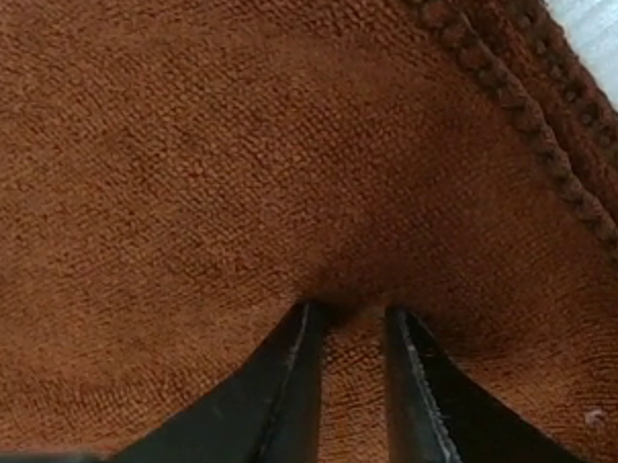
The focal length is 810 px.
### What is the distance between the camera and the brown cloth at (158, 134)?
0.130 m.

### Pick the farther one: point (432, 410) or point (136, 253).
Point (136, 253).

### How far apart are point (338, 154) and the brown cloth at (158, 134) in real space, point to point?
0.029 m.

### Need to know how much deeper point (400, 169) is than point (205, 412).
0.030 m.

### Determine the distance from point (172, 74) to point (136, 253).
0.036 m.

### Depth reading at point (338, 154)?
0.125 m.

